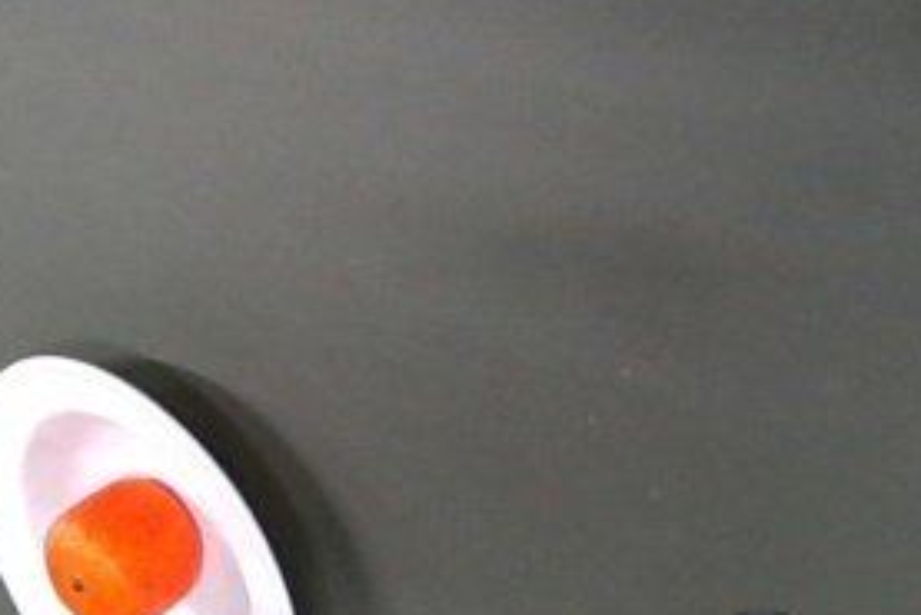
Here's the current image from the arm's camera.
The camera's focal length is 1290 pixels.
Which vertical line of a 3x3 composition grid lies closer to the orange located at (x=124, y=550): left or right? -> left
Which way must the camera pan, left or right, for the orange located at (x=124, y=550) to arrive at the middle of the frame? -> left
